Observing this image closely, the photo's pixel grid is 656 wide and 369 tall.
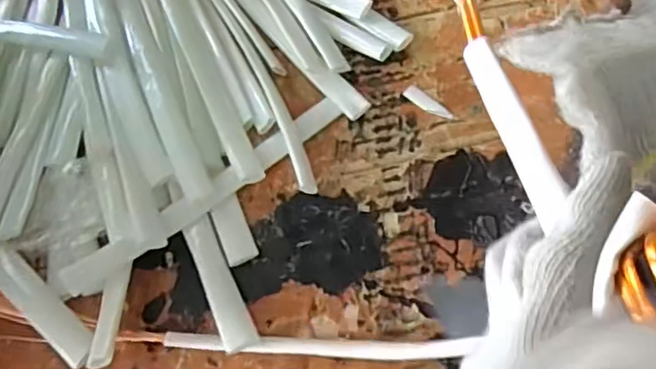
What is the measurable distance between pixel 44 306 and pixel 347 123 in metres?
0.219

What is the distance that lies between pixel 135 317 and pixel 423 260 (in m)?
0.185

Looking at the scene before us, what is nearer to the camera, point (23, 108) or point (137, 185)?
point (137, 185)

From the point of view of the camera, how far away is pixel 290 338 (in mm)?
385

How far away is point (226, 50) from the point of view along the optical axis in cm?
47.5

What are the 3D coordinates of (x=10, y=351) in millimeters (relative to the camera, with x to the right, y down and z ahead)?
(-189, 99, 422)

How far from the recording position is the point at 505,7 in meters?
0.466

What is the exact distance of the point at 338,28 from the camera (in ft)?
1.528

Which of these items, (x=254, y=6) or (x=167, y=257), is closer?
(x=167, y=257)

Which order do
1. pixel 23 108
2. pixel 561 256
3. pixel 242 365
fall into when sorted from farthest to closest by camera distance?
pixel 23 108 > pixel 242 365 > pixel 561 256

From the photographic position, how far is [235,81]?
46.2 cm

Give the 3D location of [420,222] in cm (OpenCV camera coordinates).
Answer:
(6.2, 2.5, 40.1)

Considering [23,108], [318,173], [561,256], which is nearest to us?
[561,256]

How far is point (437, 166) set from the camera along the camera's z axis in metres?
0.414

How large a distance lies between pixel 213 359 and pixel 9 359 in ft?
0.418

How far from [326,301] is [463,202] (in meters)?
0.108

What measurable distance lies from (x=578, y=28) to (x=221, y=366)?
0.988 ft

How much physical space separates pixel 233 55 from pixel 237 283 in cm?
17.6

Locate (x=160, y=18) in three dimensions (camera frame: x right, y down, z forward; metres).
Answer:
(-0.129, -0.132, 0.490)

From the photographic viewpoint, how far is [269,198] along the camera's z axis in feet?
1.410

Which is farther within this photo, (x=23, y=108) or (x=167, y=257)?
(x=23, y=108)

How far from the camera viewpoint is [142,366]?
1.317 ft

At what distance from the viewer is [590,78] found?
0.984 ft
